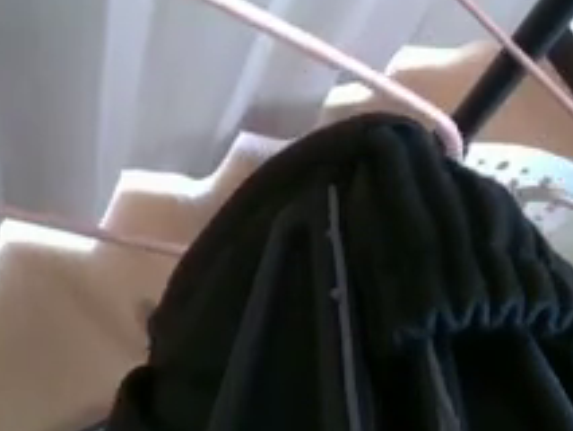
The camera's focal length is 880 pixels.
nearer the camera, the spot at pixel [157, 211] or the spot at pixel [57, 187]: spot at pixel [57, 187]
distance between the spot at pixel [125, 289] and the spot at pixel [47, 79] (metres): 0.43
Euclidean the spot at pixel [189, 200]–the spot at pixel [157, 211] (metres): 0.06
